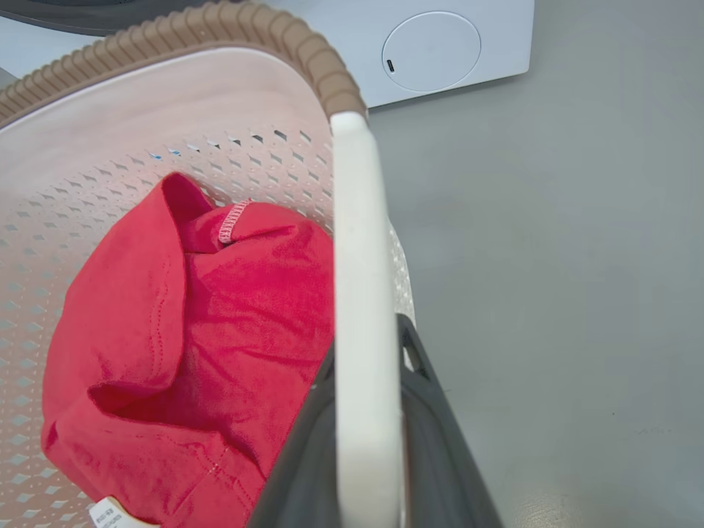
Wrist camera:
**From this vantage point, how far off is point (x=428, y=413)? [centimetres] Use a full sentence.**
The depth of point (x=428, y=413) is 6.0 cm.

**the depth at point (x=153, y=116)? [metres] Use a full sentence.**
Along the camera's viewing axis, point (x=153, y=116) is 0.144 m out.

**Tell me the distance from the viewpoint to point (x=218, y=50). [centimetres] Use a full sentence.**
From where the picture was taken, point (x=218, y=50) is about 11.2 cm away.

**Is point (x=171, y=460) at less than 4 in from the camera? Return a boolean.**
False

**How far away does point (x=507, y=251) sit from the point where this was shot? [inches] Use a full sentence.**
Relative to the camera, point (x=507, y=251) sits at a depth of 7.9 in.

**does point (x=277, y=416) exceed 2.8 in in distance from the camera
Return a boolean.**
True

